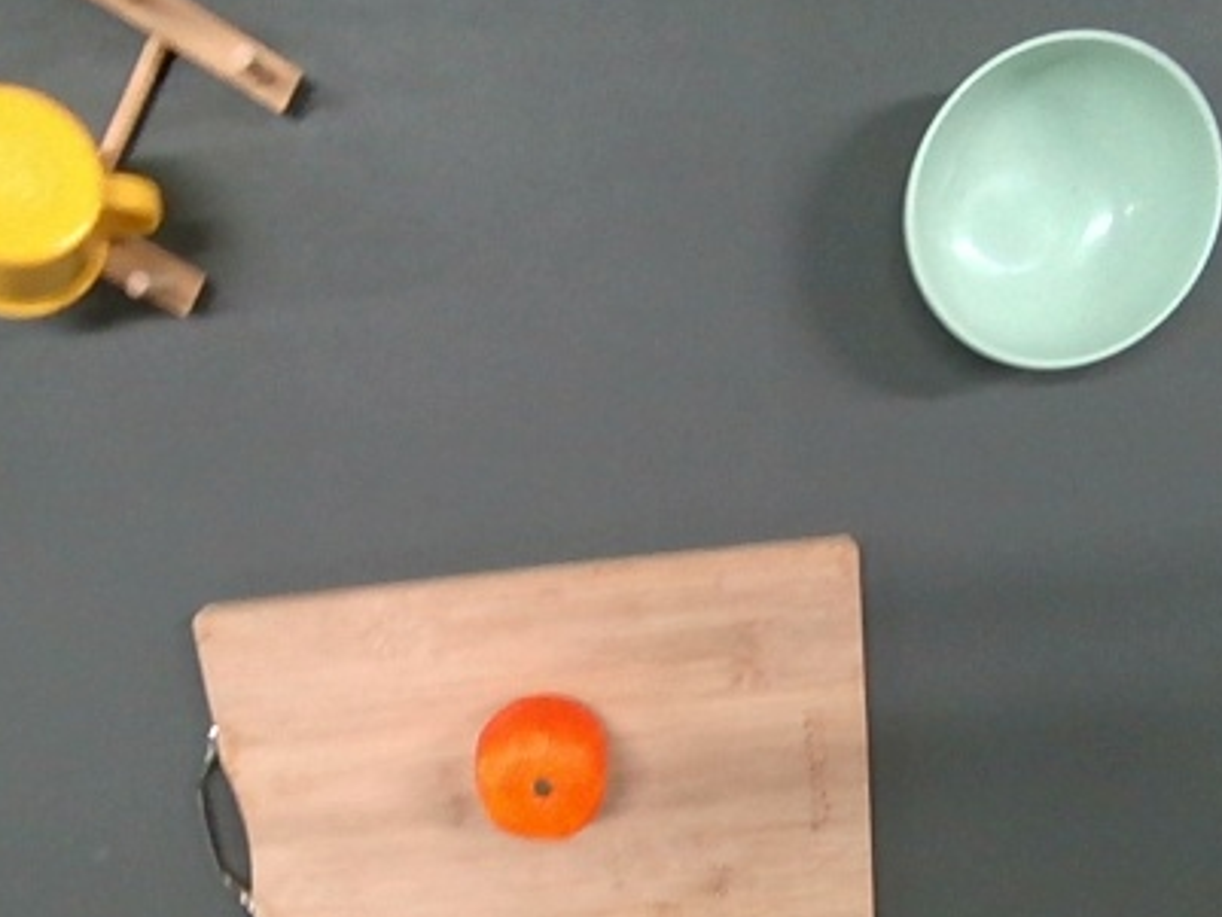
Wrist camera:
> To stack the orange at (540, 747) on top of the yellow cup, which way across the picture must the orange at (540, 747) be moved, right or left?
A) right B) left
B
> If the robot must leave behind whichever item appears nearer the top of the photo, which of the yellow cup or the orange at (540, 747) does it take?
A) the yellow cup B) the orange
B
> With a close-up lens at one fixed working distance, which of the orange at (540, 747) or the bowl at (1068, 175) would take more scanning to image completely?
A) the orange B) the bowl
B
> Scanning the photo from top to bottom, which of the yellow cup or the orange at (540, 747) would you reach last?
A) the orange B) the yellow cup
A
> Measuring sideways from the bowl at (1068, 175), which edge of the frame, left or right, could a ruler reach in the shortest distance?
A) left B) right
B
> Rotate this picture by 180°. Which side is the yellow cup on relative to the orange at (540, 747), right or left?
A) right B) left
A
